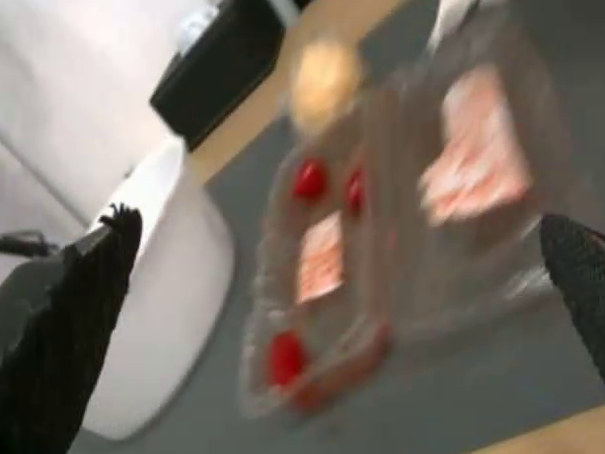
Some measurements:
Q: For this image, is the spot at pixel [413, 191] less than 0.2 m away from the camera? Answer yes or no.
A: no
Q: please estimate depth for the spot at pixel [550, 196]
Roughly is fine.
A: The spot at pixel [550, 196] sits about 0.25 m away.
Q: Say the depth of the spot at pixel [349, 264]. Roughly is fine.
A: About 0.33 m.
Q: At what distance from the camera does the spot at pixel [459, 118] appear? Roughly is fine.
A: Somewhere near 0.33 m.
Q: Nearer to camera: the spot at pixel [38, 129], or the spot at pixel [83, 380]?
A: The spot at pixel [83, 380], I think.
